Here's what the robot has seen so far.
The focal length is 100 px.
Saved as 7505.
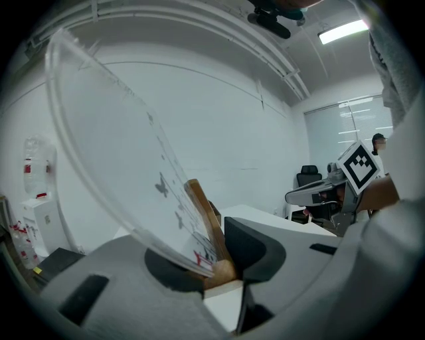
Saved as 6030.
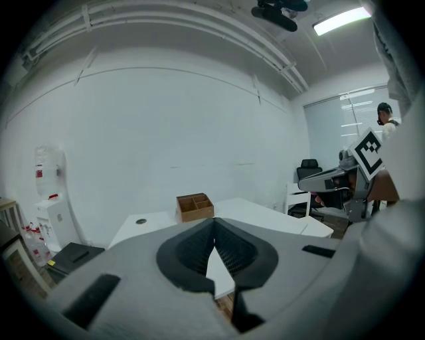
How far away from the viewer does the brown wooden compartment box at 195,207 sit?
Maybe 56.9 cm.

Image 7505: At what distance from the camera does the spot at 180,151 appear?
About 79.0 cm from the camera.

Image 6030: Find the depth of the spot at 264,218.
The spot at 264,218 sits about 51.4 cm away.

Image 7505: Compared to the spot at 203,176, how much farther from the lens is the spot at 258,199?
It's 34.0 cm farther away.

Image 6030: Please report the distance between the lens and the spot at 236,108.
The depth is 113.3 cm.

